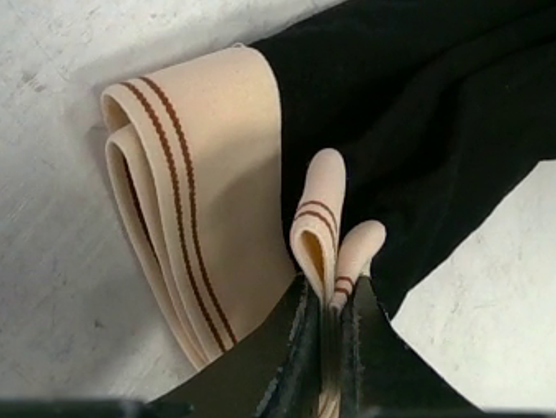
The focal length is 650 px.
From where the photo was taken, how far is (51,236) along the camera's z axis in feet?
0.46

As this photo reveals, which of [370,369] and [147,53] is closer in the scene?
[370,369]

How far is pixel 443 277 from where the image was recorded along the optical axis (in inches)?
9.55

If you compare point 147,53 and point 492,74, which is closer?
point 147,53

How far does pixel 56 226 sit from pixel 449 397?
0.306ft

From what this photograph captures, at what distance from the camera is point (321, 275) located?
13.2cm

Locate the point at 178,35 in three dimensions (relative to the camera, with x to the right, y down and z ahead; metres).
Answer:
(-0.022, -0.040, 0.151)

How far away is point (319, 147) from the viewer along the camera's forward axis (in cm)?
17.1

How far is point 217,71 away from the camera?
0.14m

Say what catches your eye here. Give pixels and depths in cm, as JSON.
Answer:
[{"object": "tan waistband", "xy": [191, 196], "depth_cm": 14.0}]

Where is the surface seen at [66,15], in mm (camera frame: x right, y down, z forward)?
(-41, -38, 134)

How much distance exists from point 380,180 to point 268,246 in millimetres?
40

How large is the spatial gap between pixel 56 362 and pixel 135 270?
2.5 centimetres

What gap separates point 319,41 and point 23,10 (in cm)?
7.0

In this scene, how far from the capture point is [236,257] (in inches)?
5.96

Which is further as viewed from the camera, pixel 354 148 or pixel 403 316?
pixel 403 316

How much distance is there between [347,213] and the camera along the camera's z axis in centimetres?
16.6

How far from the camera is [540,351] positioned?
1.037 feet
